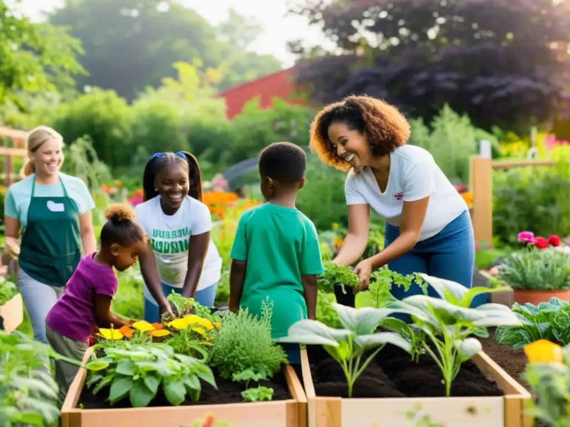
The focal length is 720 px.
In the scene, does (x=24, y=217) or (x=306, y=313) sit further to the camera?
(x=24, y=217)

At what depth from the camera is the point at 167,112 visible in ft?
65.6

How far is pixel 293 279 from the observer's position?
3.01 m

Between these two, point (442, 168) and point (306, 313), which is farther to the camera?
point (442, 168)

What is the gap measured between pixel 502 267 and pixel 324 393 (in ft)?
13.2

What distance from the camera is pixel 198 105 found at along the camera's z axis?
85.5 ft

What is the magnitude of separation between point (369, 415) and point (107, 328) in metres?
1.44

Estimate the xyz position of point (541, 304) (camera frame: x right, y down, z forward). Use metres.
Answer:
(1.28, 0.45, 3.61)

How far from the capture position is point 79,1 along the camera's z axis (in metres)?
59.9

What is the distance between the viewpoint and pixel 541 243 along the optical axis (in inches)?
244

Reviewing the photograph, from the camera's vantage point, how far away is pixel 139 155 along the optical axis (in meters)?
18.1

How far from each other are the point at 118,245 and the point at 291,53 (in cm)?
1978

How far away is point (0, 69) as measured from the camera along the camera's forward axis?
433 inches

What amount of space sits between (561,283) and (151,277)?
359 cm

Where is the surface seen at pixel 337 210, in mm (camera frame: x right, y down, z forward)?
(609, -35, 8383)

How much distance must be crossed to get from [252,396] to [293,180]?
0.93 m

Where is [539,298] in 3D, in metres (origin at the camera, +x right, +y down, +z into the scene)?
(2.01, 0.67, 5.71)

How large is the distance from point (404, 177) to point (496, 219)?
264 inches

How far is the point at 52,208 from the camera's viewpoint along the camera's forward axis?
432cm

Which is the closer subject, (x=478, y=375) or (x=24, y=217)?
(x=478, y=375)

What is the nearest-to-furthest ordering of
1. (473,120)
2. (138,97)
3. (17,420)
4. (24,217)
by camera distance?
(17,420) → (24,217) → (473,120) → (138,97)

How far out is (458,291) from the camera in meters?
2.63

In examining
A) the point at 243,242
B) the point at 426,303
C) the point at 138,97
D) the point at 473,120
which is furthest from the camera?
the point at 138,97
